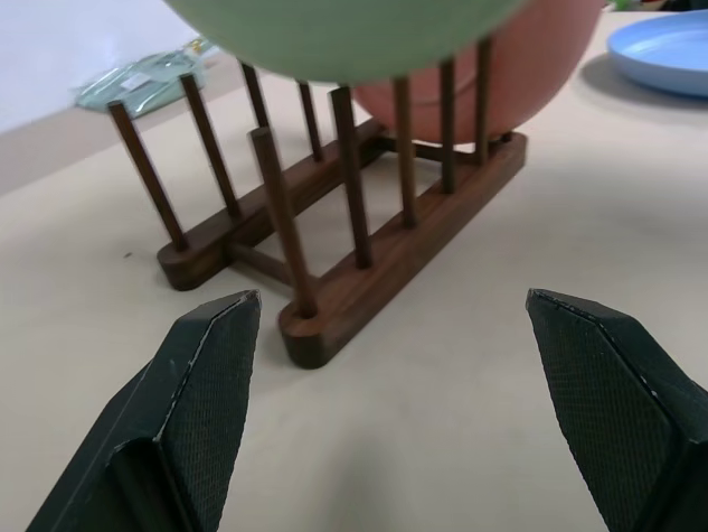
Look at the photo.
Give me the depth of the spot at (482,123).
25.6 cm.
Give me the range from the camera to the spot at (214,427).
7.3 cm.
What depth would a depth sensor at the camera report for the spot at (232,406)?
8.3 cm.
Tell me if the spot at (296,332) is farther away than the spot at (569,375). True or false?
True.
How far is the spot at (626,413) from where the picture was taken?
6.8 cm.
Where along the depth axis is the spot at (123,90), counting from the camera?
54.1 cm.
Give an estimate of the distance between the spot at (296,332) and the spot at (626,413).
13.1 cm.
